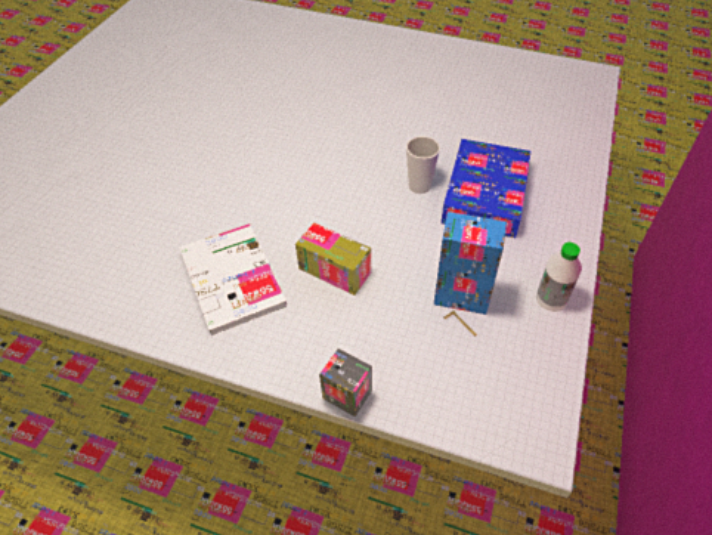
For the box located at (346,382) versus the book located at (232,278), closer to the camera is the box.
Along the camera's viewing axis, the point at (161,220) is 1.2 metres out.
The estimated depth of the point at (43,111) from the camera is 1.5 metres.
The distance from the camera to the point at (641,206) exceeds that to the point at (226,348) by 1.2 metres.
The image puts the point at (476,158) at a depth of 1.2 metres.
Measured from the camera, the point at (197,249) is 1.1 metres away.
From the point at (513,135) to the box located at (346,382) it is 0.8 metres.
